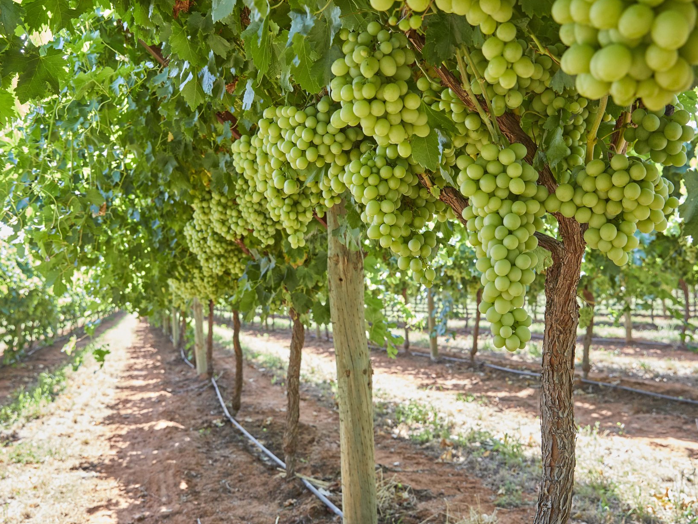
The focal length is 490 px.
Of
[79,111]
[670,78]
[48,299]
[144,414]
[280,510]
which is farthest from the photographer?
[48,299]

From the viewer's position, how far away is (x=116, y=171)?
4.92 m

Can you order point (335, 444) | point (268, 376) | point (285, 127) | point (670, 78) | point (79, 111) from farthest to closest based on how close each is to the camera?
1. point (268, 376)
2. point (335, 444)
3. point (79, 111)
4. point (285, 127)
5. point (670, 78)

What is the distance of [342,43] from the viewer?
3.88ft

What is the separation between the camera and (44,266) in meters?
3.81

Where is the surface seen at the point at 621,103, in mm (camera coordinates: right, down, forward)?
(306, -178, 548)

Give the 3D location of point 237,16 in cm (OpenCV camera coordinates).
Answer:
(-37, -82, 164)

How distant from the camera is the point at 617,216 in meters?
1.07

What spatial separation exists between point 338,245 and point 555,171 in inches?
71.8

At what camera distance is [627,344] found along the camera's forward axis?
51.8 feet

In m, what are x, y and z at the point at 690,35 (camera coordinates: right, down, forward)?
(0.40, -0.26, 0.57)

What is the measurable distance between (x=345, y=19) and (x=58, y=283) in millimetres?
3566

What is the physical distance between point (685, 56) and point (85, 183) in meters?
4.99

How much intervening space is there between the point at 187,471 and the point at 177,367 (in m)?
9.17

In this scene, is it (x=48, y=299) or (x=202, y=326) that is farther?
(x=48, y=299)

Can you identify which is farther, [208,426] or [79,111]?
[208,426]

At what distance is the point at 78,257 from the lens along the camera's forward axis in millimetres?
4069

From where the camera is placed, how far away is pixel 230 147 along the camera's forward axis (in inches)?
127

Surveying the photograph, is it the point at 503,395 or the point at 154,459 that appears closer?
the point at 154,459

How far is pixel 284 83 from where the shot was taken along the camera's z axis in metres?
1.25

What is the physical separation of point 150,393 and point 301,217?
1065 cm

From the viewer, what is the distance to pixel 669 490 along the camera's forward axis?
192 inches

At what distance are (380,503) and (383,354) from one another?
36.6 feet
